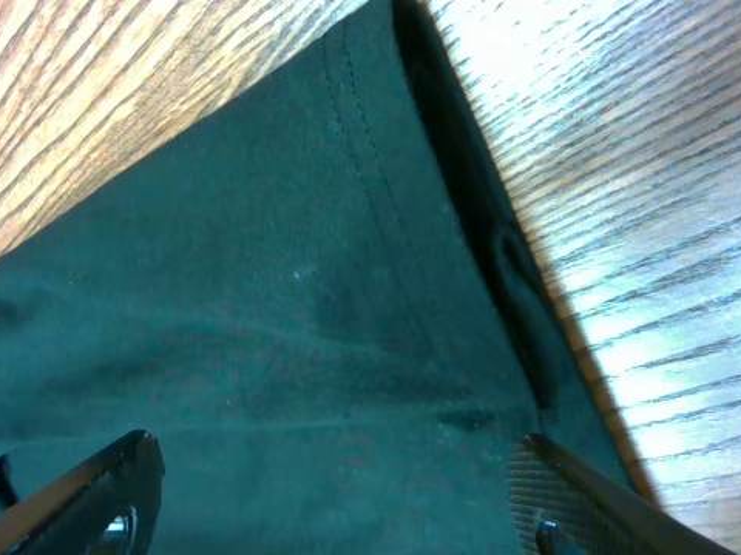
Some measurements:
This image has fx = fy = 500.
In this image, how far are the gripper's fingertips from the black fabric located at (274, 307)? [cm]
8.2 centimetres
